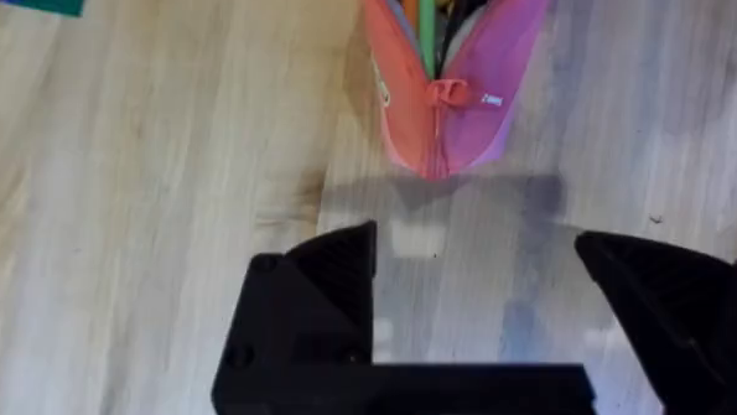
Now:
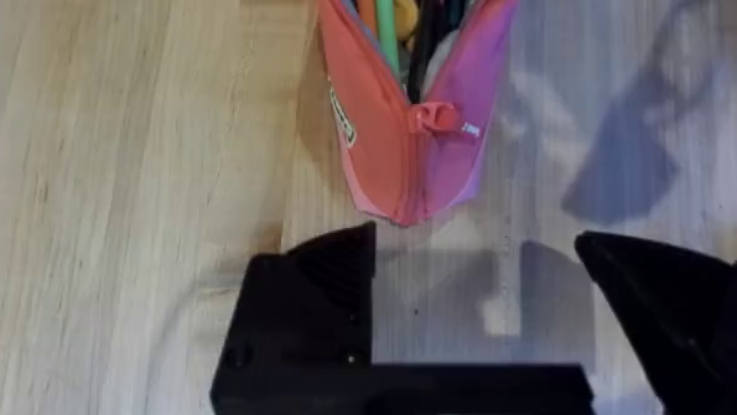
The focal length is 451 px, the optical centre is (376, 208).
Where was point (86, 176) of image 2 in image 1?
[170, 117]
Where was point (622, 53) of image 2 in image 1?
[677, 18]
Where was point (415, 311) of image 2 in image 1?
[434, 255]
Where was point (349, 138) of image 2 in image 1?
[385, 98]
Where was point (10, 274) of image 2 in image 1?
[115, 193]
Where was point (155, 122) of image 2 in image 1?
[225, 72]
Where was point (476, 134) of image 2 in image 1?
[498, 103]
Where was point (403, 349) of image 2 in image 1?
[420, 286]
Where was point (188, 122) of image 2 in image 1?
[252, 73]
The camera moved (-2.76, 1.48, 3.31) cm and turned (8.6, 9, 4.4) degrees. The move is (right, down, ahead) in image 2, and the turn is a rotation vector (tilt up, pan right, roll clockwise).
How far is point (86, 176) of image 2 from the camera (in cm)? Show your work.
In image 1: (170, 117)
Lens distortion: small
Corrected for the turn = (170, 117) rotated by (-8.6, -9, -4.4) degrees = (77, 201)
Shift in y = 201 − 176 = 25 px
Pixels from centre = 201 − 208 = -7 px
Depth = (focal length × move down − pixels from centre × move ahead) ÷ shift = (451 × 1.48 − (-7) × 3.31) ÷ 25 = (667.48 − (-23.17)) ÷ 25 = 690.65 ÷ 25 = 27.6 cm
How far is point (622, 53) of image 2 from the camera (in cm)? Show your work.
In image 1: (677, 18)
Lens distortion: small
Corrected for the turn = (677, 18) rotated by (-8.6, -9, -4.4) degrees = (561, 88)
Shift in x = 561 − 622 = -61 px
Pixels from centre = 561 − 376 = 185 px
Depth = (focal length × move right − pixels from centre × move ahead) ÷ shift = (451 × (-2.76) − 185 × 3.31) ÷ (-61) = (-1244.76 − 612.35) ÷ (-61) = -1857.11 ÷ (-61) = 30.4 cm
